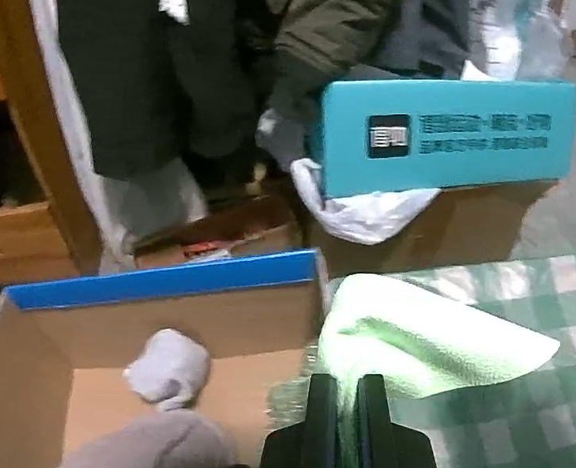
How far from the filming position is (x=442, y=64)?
0.54 meters

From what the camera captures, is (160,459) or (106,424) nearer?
(160,459)

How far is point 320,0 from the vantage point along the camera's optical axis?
48.8 cm

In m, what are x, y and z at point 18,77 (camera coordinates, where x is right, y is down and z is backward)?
(-0.408, -0.237, -0.620)

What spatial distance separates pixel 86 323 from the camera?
329 millimetres

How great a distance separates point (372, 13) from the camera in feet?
1.55

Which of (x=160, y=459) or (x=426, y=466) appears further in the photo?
(x=160, y=459)

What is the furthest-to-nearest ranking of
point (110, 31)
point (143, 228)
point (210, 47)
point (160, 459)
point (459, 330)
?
point (143, 228), point (210, 47), point (110, 31), point (160, 459), point (459, 330)

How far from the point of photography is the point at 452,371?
117 millimetres

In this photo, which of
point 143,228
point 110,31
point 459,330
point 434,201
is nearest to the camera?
point 459,330

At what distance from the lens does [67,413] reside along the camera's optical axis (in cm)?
34.8

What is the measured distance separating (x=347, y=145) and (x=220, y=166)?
1.347ft

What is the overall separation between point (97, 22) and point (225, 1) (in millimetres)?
146

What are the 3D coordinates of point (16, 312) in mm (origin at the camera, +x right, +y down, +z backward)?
(-197, 53, -307)

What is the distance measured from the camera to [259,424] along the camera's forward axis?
0.33m

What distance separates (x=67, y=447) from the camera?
329mm

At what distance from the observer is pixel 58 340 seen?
0.34 meters

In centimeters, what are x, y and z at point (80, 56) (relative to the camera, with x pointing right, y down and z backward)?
(-24.5, -20.7, -50.3)

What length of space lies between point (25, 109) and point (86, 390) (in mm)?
491

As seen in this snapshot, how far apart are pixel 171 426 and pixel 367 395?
0.709 ft

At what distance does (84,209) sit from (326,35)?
58.7 cm

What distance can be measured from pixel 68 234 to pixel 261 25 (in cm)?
49.4

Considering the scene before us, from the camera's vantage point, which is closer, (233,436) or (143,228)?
(233,436)
